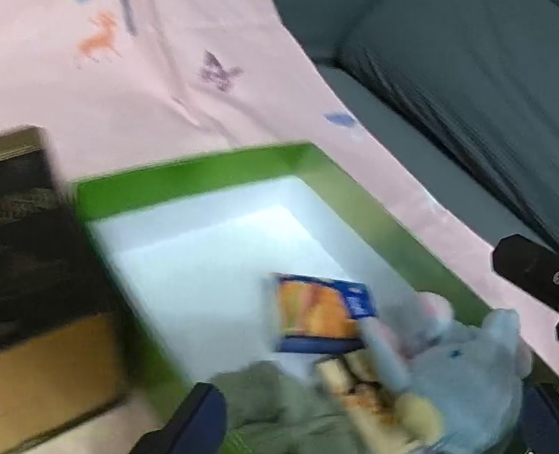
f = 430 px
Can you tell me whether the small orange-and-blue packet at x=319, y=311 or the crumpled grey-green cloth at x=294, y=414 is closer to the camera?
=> Checking the small orange-and-blue packet at x=319, y=311 against the crumpled grey-green cloth at x=294, y=414, the one with less depth is the crumpled grey-green cloth.
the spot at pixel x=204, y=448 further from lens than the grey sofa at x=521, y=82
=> no
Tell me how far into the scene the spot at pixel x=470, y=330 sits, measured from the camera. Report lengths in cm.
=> In this image, the depth of the spot at pixel x=470, y=330 is roughly 22.7 centimetres.
